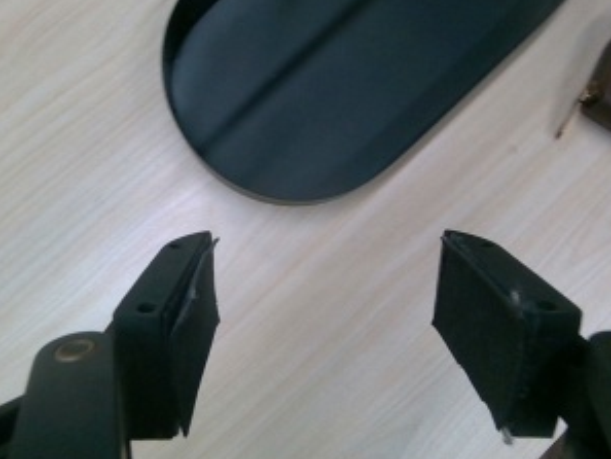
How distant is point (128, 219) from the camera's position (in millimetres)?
261

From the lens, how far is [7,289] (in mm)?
250

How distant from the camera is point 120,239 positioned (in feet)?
0.851

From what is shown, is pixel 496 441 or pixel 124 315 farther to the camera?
pixel 496 441

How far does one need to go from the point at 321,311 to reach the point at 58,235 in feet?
0.533

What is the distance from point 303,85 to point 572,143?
0.179 meters

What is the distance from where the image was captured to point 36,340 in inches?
9.83

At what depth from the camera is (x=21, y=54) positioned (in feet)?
0.853

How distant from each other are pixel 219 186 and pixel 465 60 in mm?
175

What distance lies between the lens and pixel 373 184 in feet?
0.919

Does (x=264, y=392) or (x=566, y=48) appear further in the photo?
(x=566, y=48)

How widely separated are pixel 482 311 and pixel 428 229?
202 mm

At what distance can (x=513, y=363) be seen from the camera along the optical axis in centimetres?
7.5

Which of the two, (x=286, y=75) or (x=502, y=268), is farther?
(x=286, y=75)

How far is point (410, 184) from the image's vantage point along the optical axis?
0.282 m

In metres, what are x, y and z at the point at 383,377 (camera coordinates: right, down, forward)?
(0.047, 0.090, 0.273)

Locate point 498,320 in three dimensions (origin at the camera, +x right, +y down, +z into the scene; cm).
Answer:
(3.4, 1.6, 7.9)

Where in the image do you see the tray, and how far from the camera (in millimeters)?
(342, 83), 280 millimeters
